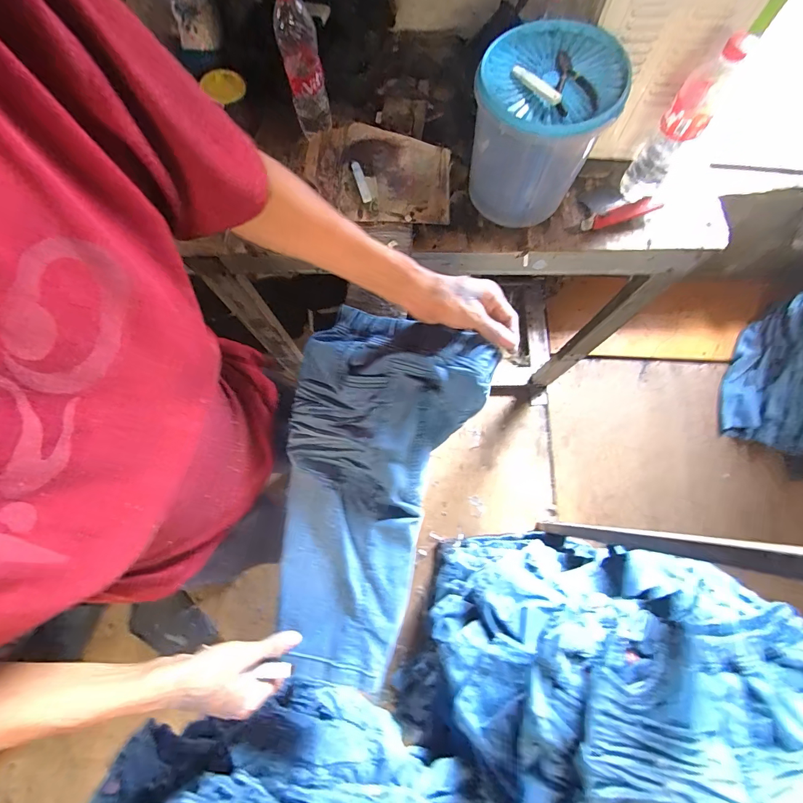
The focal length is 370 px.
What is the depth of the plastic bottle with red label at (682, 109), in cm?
55.6
